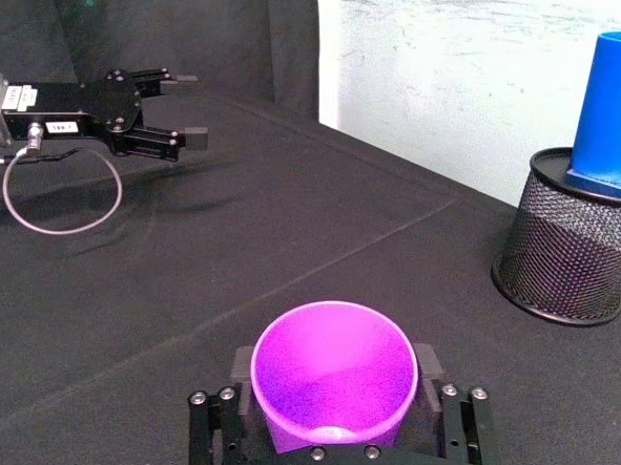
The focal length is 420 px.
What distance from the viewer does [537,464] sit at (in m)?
0.208

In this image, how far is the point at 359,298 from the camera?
1.017ft

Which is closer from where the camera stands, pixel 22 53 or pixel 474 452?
pixel 474 452

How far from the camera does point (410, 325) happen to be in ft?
0.942

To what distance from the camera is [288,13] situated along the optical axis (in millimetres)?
845

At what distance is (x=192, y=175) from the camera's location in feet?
1.597

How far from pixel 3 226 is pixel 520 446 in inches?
17.96

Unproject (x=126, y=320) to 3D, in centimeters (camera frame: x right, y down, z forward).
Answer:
(-12.9, 6.2, 28.7)

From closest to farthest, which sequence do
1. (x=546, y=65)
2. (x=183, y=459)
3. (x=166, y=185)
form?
(x=183, y=459)
(x=166, y=185)
(x=546, y=65)

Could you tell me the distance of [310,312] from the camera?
6.55 inches

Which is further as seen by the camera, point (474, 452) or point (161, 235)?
point (161, 235)

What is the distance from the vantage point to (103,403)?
233 mm

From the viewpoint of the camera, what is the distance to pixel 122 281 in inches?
12.73

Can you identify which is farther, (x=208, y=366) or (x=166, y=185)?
(x=166, y=185)

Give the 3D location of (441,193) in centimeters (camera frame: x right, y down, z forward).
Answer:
(14.2, -4.2, 45.0)

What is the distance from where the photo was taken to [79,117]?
0.319 metres

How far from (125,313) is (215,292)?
65 mm

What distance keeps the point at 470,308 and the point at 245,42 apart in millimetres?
731

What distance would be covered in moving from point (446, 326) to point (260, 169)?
302 mm

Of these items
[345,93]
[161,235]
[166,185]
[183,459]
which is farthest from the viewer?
[345,93]

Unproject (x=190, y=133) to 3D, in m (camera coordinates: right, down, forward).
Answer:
(-0.098, -0.081, 0.335)

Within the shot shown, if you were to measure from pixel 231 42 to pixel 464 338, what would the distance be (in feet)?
2.460

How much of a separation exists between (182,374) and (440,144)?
706 mm
